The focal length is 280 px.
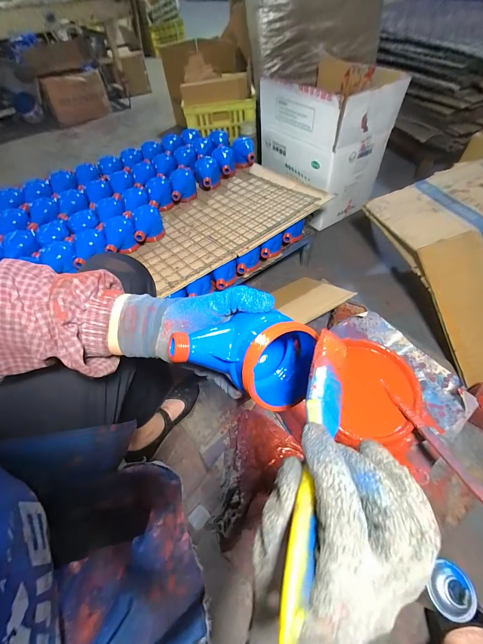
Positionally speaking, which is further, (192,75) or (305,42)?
(192,75)

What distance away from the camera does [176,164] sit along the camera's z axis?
39.89 inches

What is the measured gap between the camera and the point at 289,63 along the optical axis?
3.774 ft

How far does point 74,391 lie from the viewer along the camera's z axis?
14.20 inches

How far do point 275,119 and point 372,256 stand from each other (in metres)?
0.626

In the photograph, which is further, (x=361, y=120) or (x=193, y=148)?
(x=193, y=148)

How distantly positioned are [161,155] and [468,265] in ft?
3.334

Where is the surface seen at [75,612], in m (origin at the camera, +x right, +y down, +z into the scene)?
(-0.150, 0.262, 0.252)

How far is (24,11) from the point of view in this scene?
1697 mm

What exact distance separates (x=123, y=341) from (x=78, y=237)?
0.639 metres

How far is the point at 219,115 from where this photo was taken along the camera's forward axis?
4.255 feet

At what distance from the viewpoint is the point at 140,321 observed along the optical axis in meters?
0.273

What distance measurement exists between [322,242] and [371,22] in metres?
0.876

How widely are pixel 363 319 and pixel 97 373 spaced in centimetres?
50.4

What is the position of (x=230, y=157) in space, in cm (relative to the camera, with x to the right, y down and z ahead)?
(-4.0, -57.8, 98.1)

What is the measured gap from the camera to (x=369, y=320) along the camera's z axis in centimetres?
57.7

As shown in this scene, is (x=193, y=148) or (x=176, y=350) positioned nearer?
(x=176, y=350)

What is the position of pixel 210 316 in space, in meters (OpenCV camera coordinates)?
(-0.030, -0.006, 0.271)

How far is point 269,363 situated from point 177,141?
3.626 ft

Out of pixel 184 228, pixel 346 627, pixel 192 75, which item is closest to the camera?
pixel 346 627

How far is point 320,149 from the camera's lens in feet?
3.118

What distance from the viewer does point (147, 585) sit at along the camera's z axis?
1.039 feet

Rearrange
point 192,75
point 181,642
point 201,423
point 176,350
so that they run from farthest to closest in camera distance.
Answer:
point 192,75 → point 201,423 → point 181,642 → point 176,350
